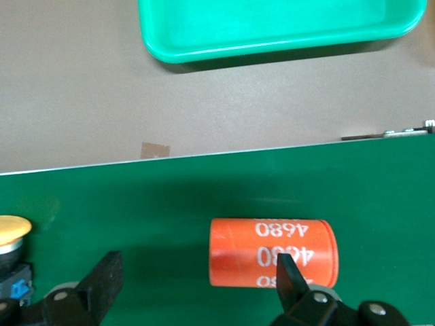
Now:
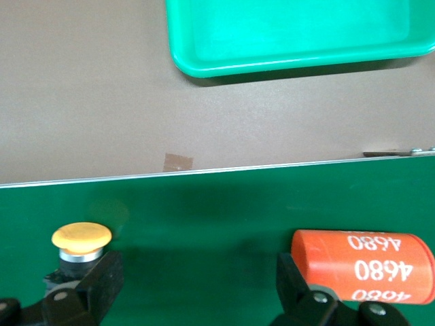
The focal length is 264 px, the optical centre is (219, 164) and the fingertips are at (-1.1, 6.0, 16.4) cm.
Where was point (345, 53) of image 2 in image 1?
[320, 36]
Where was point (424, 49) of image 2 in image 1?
[399, 31]
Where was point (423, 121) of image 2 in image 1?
[400, 104]
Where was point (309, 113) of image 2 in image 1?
[286, 99]
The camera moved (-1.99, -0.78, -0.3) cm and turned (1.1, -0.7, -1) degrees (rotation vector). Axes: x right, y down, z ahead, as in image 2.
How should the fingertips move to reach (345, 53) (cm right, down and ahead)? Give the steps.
Same point in image 1: (320, 36)
Lens distortion: small
Without the rotation = (320, 36) rotated by (-1.1, 0.7, 1) degrees = (325, 43)
Shift in x = 325 - 345 = -20 px
Pixels from centre = 325 - 219 = 106 px
Depth = (focal length * move right - pixels from centre * move ahead) / shift = (264 * (-1.99) - 106 * (-0.3)) / (-20) = (-525.36 - (-31.8)) / (-20) = -493.56 / (-20) = 24.7 cm
Right of the camera: about 11.9 cm
Down from the camera: about -10.4 cm
Offset = (right, down, depth) - fingertips = (11.9, -10.4, 24.7) - (-1.1, 6.0, 16.4) = (13.0, -16.4, 8.3) cm
Would the fingertips close on that exact spot? no
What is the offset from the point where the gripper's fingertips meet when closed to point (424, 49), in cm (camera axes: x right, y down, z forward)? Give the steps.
Same point in image 1: (399, 31)
Lens distortion: small
Without the rotation = (399, 31) rotated by (-1.1, 0.7, 1) degrees = (404, 39)
Shift in x = 404 - 424 = -20 px
Pixels from centre = 404 - 219 = 185 px
Depth = (focal length * move right - pixels from centre * move ahead) / shift = (264 * (-1.99) - 185 * (-0.3)) / (-20) = (-525.36 - (-55.5)) / (-20) = -469.86 / (-20) = 23.5 cm
Right of the camera: about 18.5 cm
Down from the camera: about -10.3 cm
Offset = (right, down, depth) - fingertips = (18.5, -10.3, 23.5) - (-1.1, 6.0, 16.4) = (19.6, -16.3, 7.1) cm
Would the fingertips close on that exact spot? no
